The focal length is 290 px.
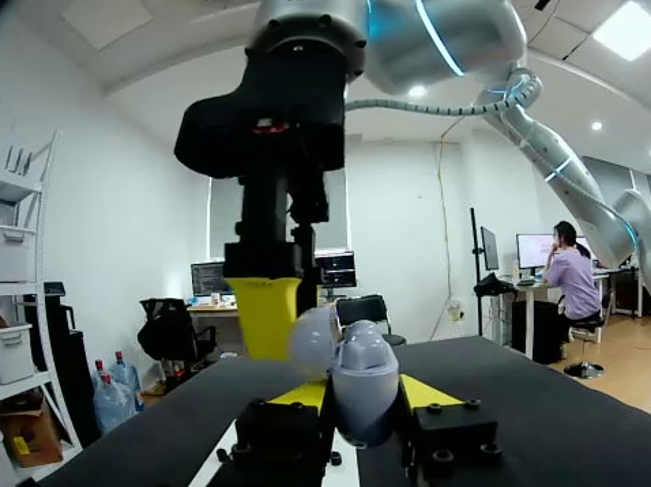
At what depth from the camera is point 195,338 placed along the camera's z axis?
195.0 centimetres

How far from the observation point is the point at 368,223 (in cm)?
296.0

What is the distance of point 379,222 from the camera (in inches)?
116.28

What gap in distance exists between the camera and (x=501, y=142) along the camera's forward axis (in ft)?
9.04

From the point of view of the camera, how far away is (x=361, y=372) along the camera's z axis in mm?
84

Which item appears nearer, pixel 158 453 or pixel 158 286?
pixel 158 453

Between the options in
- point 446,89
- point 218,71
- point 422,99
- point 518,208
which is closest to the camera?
point 218,71

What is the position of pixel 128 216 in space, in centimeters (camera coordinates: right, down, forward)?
(-175.6, -27.3, 210.4)

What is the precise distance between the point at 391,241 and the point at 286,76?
2.86 m

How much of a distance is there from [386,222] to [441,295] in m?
0.98

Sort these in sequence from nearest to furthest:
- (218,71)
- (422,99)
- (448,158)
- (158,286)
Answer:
1. (218,71)
2. (422,99)
3. (158,286)
4. (448,158)

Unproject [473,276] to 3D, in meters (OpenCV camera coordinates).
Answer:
(1.583, 0.342, 2.783)

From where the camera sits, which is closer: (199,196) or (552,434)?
(552,434)

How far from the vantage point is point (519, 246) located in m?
2.25

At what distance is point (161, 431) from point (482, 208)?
3.13 meters

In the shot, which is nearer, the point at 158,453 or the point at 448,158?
the point at 158,453

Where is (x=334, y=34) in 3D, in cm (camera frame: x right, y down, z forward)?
(0.0, -14.3, 15.8)

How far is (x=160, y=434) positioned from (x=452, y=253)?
302.5 centimetres

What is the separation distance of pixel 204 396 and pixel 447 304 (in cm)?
281.8

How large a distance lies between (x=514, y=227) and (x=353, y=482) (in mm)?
3207

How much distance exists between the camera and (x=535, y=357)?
181.4 centimetres

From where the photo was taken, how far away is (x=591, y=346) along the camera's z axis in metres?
1.67

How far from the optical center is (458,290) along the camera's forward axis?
2.78 meters
